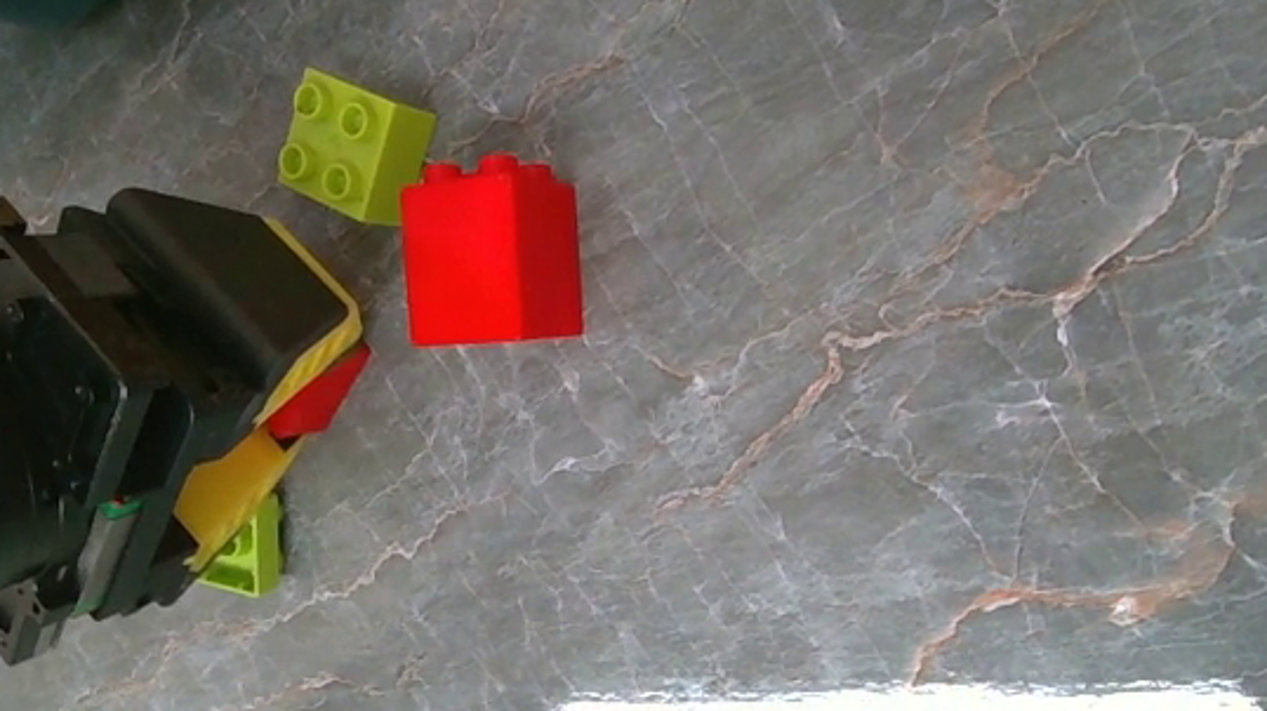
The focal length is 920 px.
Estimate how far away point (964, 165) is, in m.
0.194
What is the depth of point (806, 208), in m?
0.209
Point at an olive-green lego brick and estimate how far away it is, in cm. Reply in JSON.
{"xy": [356, 147], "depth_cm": 23.9}
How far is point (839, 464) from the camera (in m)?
0.214
